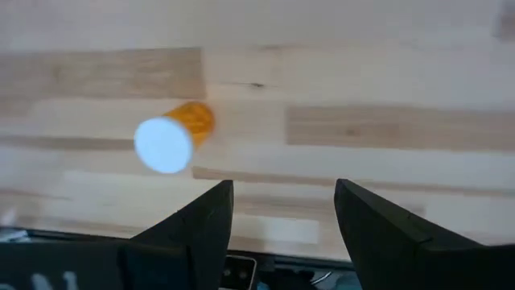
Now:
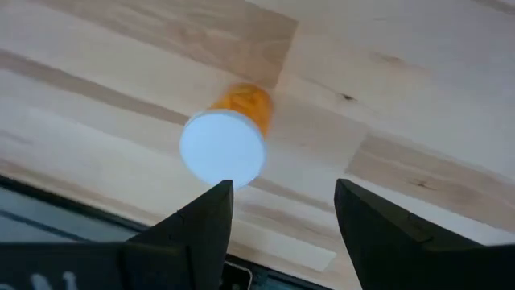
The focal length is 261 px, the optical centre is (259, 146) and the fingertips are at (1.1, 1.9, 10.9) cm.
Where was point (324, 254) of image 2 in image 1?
[310, 225]
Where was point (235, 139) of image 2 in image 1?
[166, 134]
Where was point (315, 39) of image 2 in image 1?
[217, 54]
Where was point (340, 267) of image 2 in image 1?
[330, 234]
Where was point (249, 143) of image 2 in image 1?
[176, 136]
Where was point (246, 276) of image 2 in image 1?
[251, 264]
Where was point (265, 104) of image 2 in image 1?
[204, 111]
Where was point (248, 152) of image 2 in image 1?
[177, 141]
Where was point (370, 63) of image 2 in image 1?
[260, 55]
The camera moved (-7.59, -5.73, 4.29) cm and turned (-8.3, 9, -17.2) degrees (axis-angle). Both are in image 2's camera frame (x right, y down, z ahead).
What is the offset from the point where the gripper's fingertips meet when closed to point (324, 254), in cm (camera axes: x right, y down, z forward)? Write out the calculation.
In image 1: (310, 225)
Lens distortion: small
Without the rotation = (310, 225) rotated by (8.3, -9, 17.2) degrees = (249, 190)
Disparity in x = 249 - 324 = -75 px
Pixels from centre = 249 - 259 = -10 px
Depth = (focal length × move right - pixels from centre × move ahead) / disparity = (261 × (-7.59) - (-10) × 4.29) / (-75) = (-1980.99 - (-42.9)) / (-75) = -1938.09 / (-75) = 25.8 cm
Right of the camera = (x - centre x) × depth / focal length = (324 - 259) × 25.8 / 261 = 6.4 cm
Down from the camera = (y - centre y) × depth / focal length = (254 - 146) × 25.8 / 261 = 10.7 cm
From the fingertips = (right, down, depth) - fingertips = (6.4, 10.7, 25.8) - (1.1, 1.9, 10.9) = (5.3, 8.8, 14.9) cm
Is that point where the fingertips would close? no
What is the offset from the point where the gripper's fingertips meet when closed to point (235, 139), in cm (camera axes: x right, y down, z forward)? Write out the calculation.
In image 1: (166, 134)
Lens distortion: small
Without the rotation = (166, 134) rotated by (8.3, -9, 17.2) degrees = (129, 57)
Disparity in x = 129 - 235 = -106 px
Pixels from centre = 129 - 259 = -130 px
Depth = (focal length × move right - pixels from centre × move ahead) / disparity = (261 × (-7.59) - (-130) × 4.29) / (-106) = (-1980.99 - (-557.7)) / (-106) = -1423.29 / (-106) = 13.4 cm
Right of the camera = (x - centre x) × depth / focal length = (235 - 259) × 13.4 / 261 = -1.2 cm
Down from the camera = (y - centre y) × depth / focal length = (139 - 146) × 13.4 / 261 = -0.4 cm
From the fingertips = (right, down, depth) - fingertips = (-1.2, -0.4, 13.4) - (1.1, 1.9, 10.9) = (-2.3, -2.3, 2.5) cm
Is that point where the fingertips would close? no
